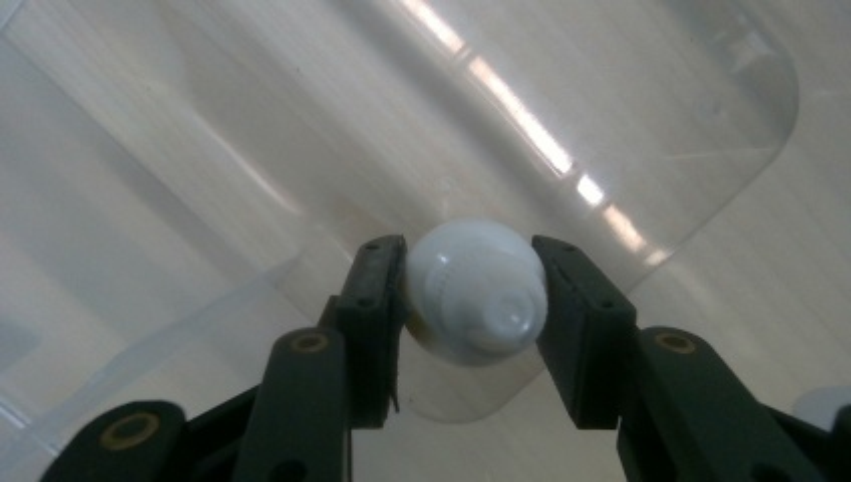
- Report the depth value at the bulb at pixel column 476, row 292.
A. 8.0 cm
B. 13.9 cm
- A
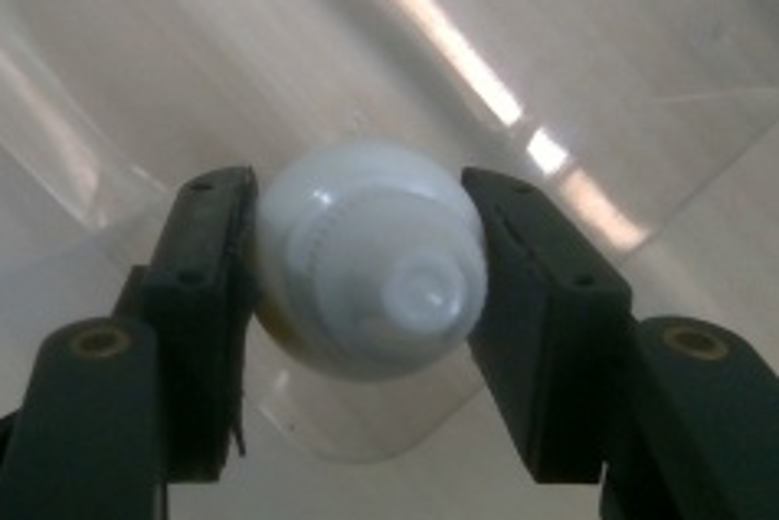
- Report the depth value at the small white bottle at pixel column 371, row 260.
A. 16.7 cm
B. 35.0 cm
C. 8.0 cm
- C
